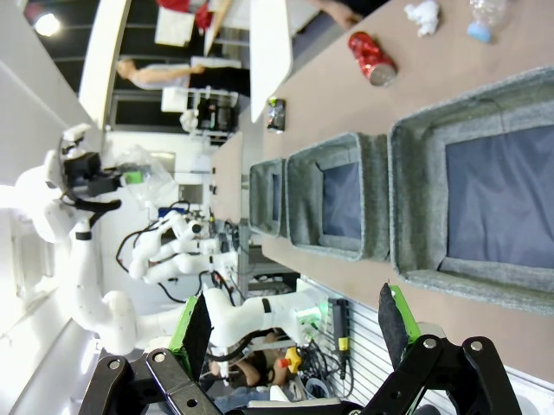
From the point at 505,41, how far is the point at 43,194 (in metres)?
0.834

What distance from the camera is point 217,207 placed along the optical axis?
260.9 centimetres

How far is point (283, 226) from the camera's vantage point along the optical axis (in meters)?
0.832

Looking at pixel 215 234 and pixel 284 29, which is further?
pixel 215 234

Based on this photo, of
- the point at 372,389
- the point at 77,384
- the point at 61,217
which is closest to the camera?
the point at 61,217

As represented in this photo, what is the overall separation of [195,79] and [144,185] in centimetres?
285.2

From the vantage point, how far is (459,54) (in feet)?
1.197

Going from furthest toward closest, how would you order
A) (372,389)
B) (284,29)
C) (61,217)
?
(284,29) → (372,389) → (61,217)

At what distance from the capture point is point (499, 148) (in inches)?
12.50

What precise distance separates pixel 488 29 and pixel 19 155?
3092mm

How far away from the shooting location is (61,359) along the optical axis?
2801 mm

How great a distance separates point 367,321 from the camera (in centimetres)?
81.6

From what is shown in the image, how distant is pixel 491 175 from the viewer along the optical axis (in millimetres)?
334

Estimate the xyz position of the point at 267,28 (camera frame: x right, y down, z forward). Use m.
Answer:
(-0.041, -1.073, 1.610)

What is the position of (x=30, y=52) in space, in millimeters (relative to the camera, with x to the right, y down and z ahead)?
(-2113, -1412, 1866)

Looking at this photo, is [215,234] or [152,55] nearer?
[215,234]

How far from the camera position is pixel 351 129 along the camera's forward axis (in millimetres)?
651

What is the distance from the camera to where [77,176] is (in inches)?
20.89

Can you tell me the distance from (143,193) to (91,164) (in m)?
0.124

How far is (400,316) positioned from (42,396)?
3.399m

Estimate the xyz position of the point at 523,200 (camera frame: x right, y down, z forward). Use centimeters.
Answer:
(29.1, -1.8, 29.0)

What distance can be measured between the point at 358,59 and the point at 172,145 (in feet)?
18.326
